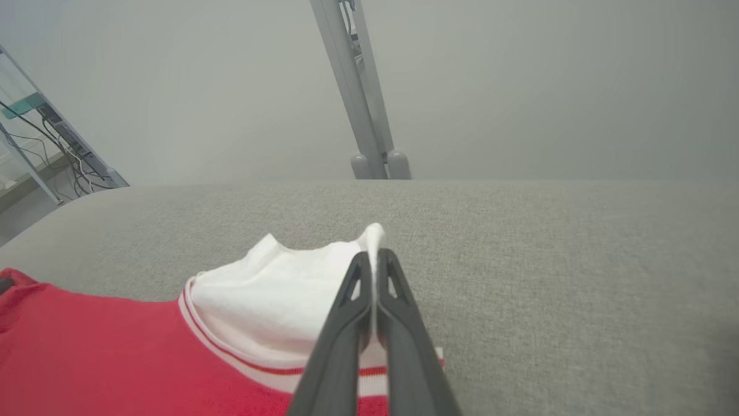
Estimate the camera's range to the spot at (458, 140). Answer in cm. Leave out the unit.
51.7

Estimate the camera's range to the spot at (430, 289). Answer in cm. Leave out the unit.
17.2

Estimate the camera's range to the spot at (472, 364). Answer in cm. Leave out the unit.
13.3

